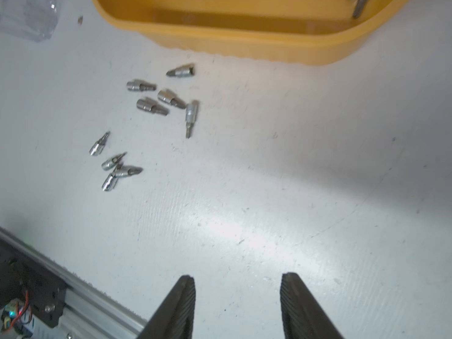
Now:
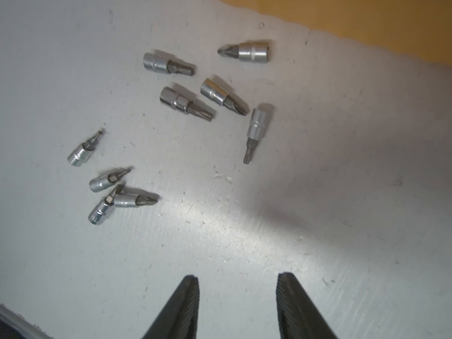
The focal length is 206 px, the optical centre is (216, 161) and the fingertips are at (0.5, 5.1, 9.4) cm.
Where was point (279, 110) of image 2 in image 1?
[203, 103]
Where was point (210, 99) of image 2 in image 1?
[164, 102]
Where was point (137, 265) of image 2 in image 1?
[133, 217]
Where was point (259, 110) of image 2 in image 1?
[191, 104]
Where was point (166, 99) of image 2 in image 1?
[140, 106]
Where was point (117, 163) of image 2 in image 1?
[118, 151]
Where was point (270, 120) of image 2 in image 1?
[198, 109]
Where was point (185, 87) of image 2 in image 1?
[151, 98]
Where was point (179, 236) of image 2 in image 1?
[156, 193]
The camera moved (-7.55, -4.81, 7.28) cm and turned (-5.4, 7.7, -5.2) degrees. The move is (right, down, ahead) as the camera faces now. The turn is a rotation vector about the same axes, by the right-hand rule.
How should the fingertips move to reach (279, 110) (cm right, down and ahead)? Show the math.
In image 1: (203, 103)
Lens distortion: small
Corrected for the turn = (203, 103) rotated by (5.4, -7.7, 5.2) degrees = (180, 78)
Shift in x = 180 - 279 = -99 px
Pixels from centre = 180 - 216 = -36 px
Depth = (focal length * move right - pixels from centre * move ahead) / shift = (206 * (-7.55) - (-36) * 7.28) / (-99) = (-1555.3 - (-262.08)) / (-99) = -1293.22 / (-99) = 13.1 cm
Right of the camera ≈ 4.0 cm
Down from the camera ≈ -3.0 cm
Offset = (right, down, depth) - fingertips = (4.0, -3.0, 13.1) - (0.5, 5.1, 9.4) = (3.5, -8.1, 3.7) cm
Is that point where the fingertips would close? no
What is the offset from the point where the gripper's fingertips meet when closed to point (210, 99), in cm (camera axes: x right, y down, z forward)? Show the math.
In image 1: (164, 102)
Lens distortion: small
Corrected for the turn = (164, 102) rotated by (5.4, -7.7, 5.2) degrees = (138, 71)
Shift in x = 138 - 210 = -72 px
Pixels from centre = 138 - 216 = -78 px
Depth = (focal length * move right - pixels from centre * move ahead) / shift = (206 * (-7.55) - (-78) * 7.28) / (-72) = (-1555.3 - (-567.84)) / (-72) = -987.46 / (-72) = 13.7 cm
Right of the camera ≈ -0.5 cm
Down from the camera ≈ -3.9 cm
Offset = (right, down, depth) - fingertips = (-0.5, -3.9, 13.7) - (0.5, 5.1, 9.4) = (-1.0, -9.0, 4.3) cm
Is that point where the fingertips would close? no
